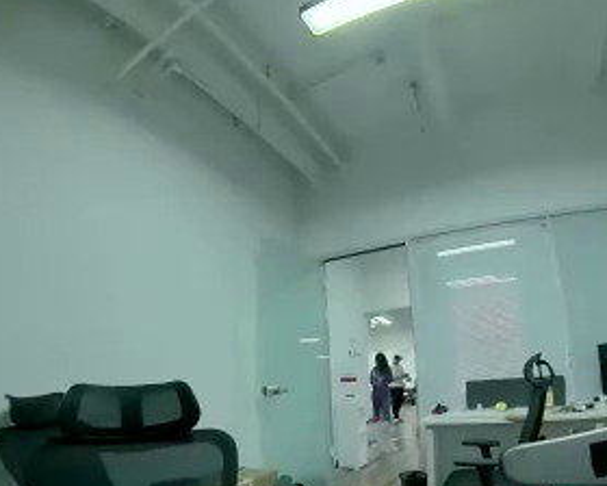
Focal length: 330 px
[request] How far off is pixel <384, 107> from whoever took this picture? [m]
[reply] 3.46 metres.
[request] depth of pixel <397, 252>
[m]
[reply] 3.83 metres.
[request] Could you estimate how far pixel <488, 113> is from the camera? [m]
[reply] 3.23 metres.
[request] distance from camera to pixel <352, 320>? [m]
[reply] 3.94 metres.
[request] What's the camera depth reading for pixel <432, 354>? [m]
[reply] 2.70 metres.
